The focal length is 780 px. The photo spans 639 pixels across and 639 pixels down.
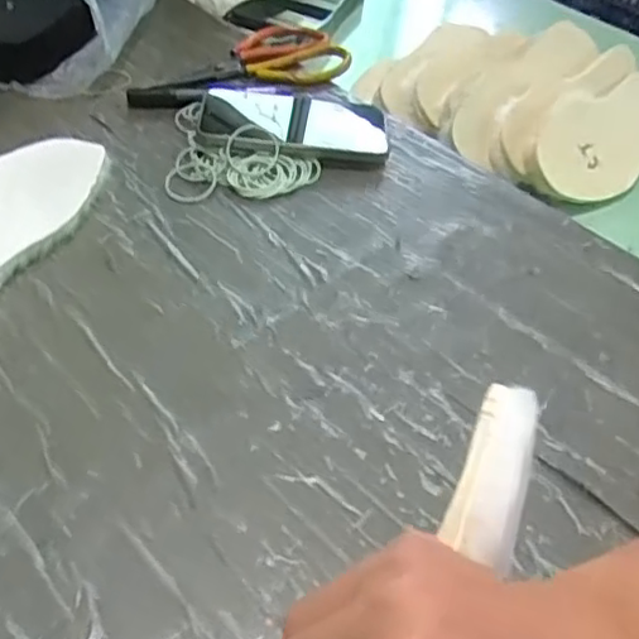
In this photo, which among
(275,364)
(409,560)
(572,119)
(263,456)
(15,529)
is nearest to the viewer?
(409,560)

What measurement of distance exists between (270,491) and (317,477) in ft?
0.09

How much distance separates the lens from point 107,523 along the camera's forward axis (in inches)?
15.87

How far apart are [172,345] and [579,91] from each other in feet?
1.57

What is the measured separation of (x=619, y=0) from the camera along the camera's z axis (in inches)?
65.54

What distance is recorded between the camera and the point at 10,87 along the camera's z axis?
2.221 feet

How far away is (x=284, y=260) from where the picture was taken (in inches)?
21.83

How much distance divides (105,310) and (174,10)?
18.40 inches

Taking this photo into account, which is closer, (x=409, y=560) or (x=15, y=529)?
(x=409, y=560)

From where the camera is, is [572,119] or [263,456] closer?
[263,456]

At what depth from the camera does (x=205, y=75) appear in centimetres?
70.8

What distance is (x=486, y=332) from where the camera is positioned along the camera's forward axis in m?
0.51

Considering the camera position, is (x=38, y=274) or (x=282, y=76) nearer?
(x=38, y=274)

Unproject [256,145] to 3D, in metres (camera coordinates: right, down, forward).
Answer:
(-0.051, -0.140, 0.619)

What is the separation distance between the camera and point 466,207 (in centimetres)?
60.2

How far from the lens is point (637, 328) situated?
523 millimetres

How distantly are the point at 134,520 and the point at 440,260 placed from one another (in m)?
0.28

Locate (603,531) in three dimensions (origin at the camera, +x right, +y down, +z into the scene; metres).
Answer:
(0.148, 0.110, 0.425)

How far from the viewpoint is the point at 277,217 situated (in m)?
0.59

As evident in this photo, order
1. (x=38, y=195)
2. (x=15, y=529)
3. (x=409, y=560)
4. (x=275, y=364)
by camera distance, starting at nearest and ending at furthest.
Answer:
(x=409, y=560), (x=15, y=529), (x=275, y=364), (x=38, y=195)

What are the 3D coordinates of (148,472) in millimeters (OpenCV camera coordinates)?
(-93, 83, 423)

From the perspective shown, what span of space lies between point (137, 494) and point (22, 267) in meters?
0.20

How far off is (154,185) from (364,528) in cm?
32.4
